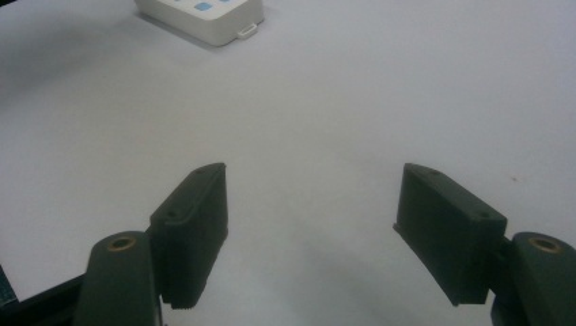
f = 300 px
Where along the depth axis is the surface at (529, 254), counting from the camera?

0.061 m.

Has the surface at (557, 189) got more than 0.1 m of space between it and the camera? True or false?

True.

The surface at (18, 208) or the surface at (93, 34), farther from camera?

The surface at (93, 34).

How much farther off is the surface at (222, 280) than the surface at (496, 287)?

0.087 m.

